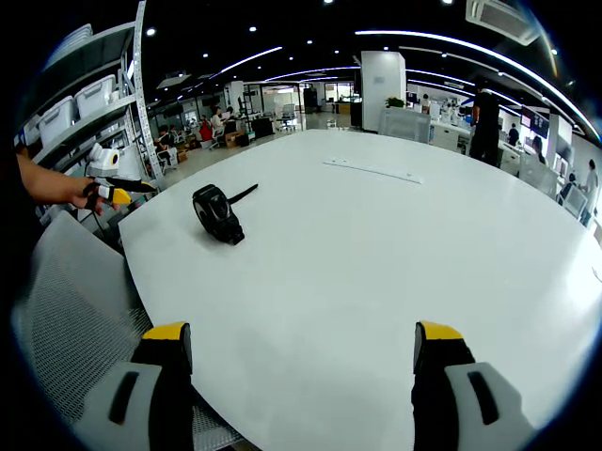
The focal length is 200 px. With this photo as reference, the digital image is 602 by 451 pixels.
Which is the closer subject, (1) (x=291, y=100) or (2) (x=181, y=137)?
(2) (x=181, y=137)

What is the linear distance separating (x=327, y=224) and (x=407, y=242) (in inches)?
5.35

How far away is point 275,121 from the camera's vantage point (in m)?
4.96

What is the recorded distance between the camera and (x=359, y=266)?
0.831 ft

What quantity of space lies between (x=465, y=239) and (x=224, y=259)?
40.8 cm

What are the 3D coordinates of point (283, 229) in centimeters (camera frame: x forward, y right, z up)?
(33.1, -3.4, 0.5)

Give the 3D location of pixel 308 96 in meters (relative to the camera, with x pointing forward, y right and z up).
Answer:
(4.990, 0.149, 4.122)

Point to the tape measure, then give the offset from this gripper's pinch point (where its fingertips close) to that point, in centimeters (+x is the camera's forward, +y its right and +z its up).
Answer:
(216, 212), offset (16.4, -14.0, 9.3)

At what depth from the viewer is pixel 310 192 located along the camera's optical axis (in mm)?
431

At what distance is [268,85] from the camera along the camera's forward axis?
16.042ft

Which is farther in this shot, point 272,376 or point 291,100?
point 291,100

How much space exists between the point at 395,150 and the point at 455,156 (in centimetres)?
35.3

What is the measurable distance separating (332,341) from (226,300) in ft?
0.45

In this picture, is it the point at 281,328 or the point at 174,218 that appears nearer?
the point at 281,328

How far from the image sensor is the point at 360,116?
190.56 inches

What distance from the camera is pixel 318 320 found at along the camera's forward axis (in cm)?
19.8

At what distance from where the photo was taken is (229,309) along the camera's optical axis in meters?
0.21

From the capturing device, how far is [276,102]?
16.382ft
